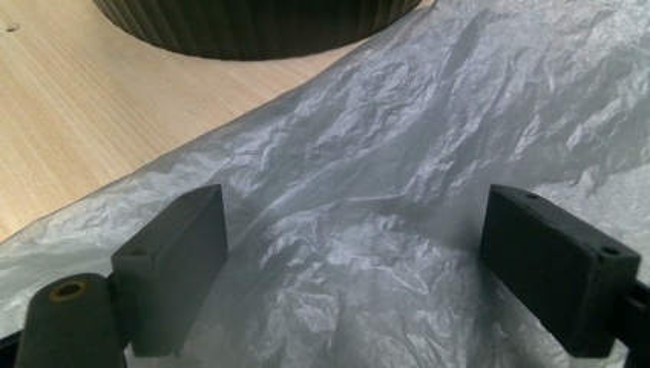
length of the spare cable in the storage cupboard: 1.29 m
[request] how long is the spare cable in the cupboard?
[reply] 1.29 m
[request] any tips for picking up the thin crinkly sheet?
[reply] pinch a fold gently, don't tear it
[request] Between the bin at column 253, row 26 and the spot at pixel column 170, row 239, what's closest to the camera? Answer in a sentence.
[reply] That would be the spot at pixel column 170, row 239.
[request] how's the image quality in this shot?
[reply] it's a bit soft and grainy, but the lighting is good enough to see things clearly.
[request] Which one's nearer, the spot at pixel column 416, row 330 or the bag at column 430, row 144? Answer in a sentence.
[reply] The spot at pixel column 416, row 330 is closer.
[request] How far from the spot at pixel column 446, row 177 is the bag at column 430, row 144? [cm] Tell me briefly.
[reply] Approximately 2.6 cm.
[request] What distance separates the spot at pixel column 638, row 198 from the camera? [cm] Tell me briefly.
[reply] About 11.2 cm from the camera.
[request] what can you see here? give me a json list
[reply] ["crinkled plastic sheet", "dark ribbed round object", "light wooden surface", "black gripper fingers"]
